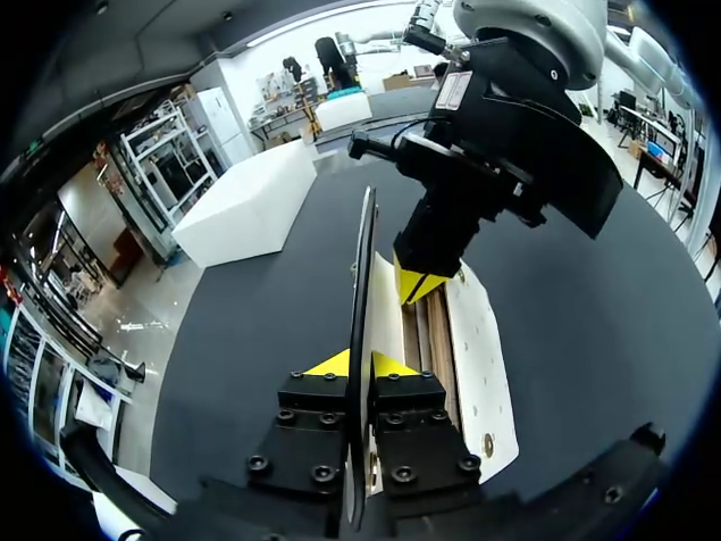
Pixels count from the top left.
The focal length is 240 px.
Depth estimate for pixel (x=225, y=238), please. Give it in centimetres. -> 49.8
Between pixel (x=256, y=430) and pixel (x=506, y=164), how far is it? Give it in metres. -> 0.380
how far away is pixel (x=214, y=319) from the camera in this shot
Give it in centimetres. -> 43.2
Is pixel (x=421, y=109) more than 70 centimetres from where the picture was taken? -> yes
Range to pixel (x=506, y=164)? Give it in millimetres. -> 74
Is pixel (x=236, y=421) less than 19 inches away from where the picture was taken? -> yes
